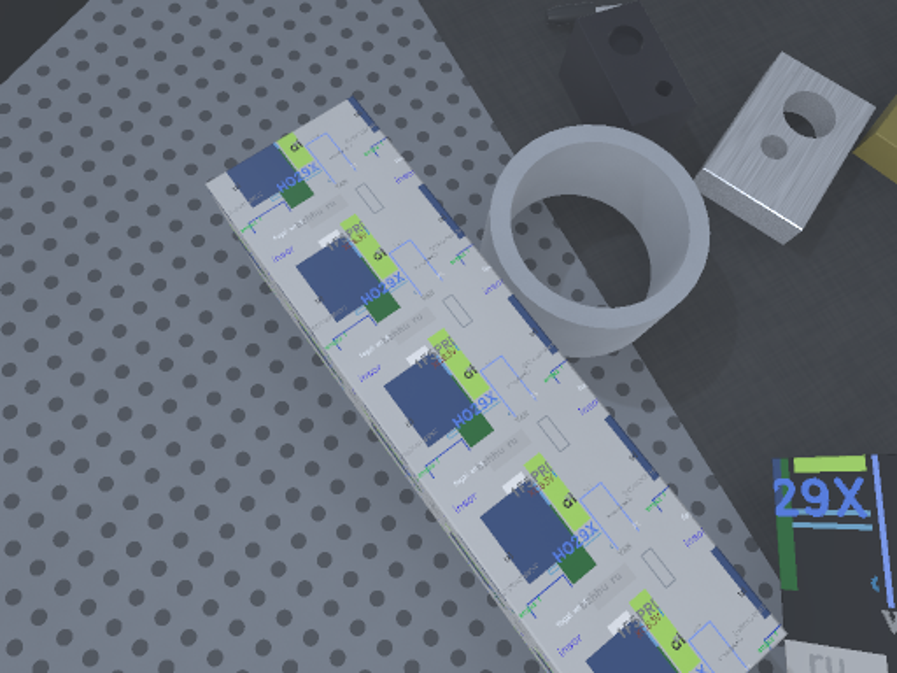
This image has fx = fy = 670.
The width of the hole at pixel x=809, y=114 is 0.027m.
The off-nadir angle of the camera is 16°.
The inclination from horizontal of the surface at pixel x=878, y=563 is 53°.
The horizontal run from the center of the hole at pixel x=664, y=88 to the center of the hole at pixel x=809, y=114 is 0.084m.
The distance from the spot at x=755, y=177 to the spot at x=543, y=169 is 0.108m.
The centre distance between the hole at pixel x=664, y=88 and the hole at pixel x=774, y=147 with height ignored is 0.064m.
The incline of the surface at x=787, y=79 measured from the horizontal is 0°.
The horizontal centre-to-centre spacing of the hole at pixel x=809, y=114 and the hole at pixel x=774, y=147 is 0.028m.
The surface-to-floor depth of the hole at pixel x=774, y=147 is 0.011m.
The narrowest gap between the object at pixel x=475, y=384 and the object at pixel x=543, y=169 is 0.016m.
